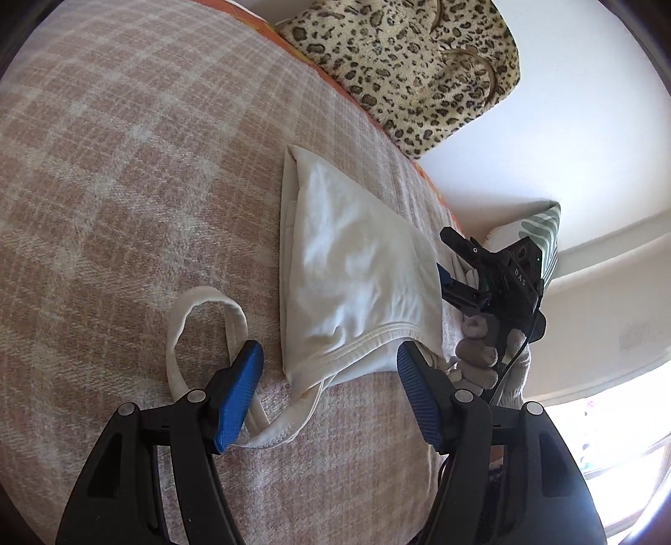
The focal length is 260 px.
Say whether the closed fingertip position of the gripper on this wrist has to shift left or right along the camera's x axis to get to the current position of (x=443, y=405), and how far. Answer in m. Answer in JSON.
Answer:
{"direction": "right", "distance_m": 0.036}

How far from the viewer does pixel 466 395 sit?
0.07 m

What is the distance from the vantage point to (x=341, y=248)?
158 mm

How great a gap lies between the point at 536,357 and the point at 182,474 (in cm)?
178.4

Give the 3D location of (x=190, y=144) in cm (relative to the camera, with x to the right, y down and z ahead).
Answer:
(-8.1, -7.7, 11.8)

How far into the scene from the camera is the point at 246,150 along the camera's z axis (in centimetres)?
14.9

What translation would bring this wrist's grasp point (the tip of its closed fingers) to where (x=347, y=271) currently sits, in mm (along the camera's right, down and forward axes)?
(10, -39, 24)

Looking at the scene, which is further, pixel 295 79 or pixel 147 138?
pixel 295 79

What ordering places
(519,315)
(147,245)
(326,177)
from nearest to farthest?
(147,245) → (326,177) → (519,315)

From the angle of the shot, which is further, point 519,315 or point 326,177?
point 519,315

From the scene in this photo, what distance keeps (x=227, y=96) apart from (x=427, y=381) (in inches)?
8.54

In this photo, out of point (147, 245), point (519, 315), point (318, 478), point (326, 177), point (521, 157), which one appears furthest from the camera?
point (521, 157)

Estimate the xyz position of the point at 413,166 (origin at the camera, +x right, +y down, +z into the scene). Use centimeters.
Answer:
(16.9, -22.8, 46.7)

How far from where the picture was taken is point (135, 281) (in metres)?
0.08

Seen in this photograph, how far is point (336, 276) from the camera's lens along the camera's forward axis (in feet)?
0.48

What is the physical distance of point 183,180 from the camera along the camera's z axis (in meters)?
0.11

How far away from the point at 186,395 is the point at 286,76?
29.8 cm

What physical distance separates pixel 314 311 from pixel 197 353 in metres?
0.06

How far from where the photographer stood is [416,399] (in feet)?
0.29

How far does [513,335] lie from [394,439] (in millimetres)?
166

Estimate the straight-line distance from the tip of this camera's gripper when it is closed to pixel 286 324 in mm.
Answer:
25

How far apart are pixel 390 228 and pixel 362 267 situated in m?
0.07

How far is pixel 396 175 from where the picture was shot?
34.2 centimetres

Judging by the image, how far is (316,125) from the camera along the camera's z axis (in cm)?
22.4

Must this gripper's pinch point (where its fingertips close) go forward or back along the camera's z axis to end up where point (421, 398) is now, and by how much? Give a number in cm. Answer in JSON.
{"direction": "back", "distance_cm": 4.7}

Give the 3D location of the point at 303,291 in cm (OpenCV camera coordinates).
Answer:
(-1.4, 0.6, 13.2)

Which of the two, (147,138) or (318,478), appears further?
(318,478)
